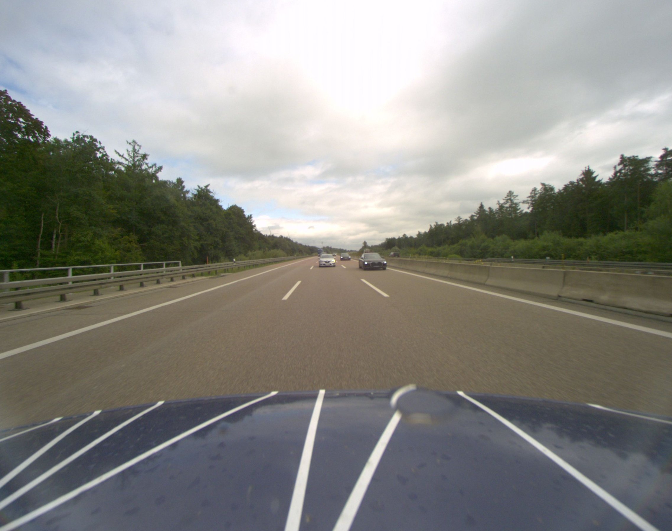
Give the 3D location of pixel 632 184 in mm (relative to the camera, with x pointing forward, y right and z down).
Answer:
(69668, 73125, -20179)

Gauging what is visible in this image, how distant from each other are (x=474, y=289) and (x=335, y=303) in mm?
6389

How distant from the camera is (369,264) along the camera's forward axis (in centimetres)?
2621

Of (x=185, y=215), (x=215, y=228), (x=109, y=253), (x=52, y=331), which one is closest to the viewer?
(x=52, y=331)

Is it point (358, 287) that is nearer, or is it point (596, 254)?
point (358, 287)

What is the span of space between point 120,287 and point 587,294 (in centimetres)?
1615

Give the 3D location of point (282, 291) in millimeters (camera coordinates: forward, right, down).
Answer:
(12020, -2463, 1163)

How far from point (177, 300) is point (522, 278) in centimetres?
1261

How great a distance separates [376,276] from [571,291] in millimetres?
10896

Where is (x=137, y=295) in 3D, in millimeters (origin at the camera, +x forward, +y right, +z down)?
(11390, -8707, 1331)

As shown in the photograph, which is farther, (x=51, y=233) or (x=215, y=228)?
(x=215, y=228)

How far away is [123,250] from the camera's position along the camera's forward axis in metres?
39.4

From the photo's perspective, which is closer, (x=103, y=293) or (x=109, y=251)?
(x=103, y=293)

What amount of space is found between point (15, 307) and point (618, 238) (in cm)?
7178

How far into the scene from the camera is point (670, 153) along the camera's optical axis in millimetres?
65543

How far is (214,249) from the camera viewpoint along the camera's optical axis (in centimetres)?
6765

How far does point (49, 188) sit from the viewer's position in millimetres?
36445

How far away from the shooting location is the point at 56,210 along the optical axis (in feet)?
129

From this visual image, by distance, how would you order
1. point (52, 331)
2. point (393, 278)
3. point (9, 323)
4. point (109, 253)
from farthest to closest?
point (109, 253), point (393, 278), point (9, 323), point (52, 331)

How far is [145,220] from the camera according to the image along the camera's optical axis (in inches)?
2080

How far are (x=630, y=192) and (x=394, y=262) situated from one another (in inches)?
3556

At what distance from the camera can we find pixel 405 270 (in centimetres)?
2200

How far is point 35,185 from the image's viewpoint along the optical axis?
36542 millimetres
